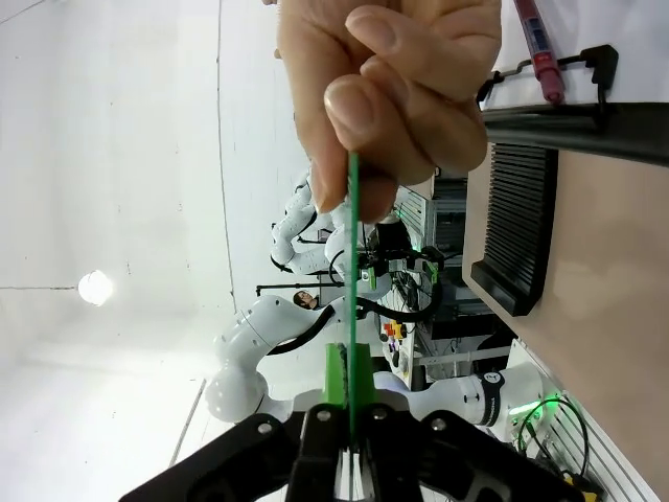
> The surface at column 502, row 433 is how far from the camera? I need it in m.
about 0.736 metres
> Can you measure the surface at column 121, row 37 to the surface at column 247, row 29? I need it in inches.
about 71.3 inches
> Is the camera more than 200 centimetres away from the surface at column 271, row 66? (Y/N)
Y
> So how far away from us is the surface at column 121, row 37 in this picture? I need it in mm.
about 3909 millimetres
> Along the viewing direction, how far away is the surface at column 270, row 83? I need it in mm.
about 4345 millimetres
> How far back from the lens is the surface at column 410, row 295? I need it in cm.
about 199.3 centimetres
